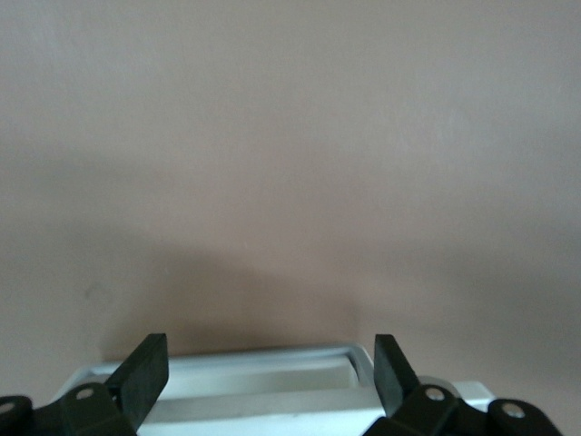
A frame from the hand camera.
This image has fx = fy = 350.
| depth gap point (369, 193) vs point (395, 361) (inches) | 8.3 |
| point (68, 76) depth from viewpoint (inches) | 11.8 |
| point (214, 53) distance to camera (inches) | 11.9 |
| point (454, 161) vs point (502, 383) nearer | point (454, 161) |
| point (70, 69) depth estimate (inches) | 11.8 |
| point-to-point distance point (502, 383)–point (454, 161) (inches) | 10.3 |
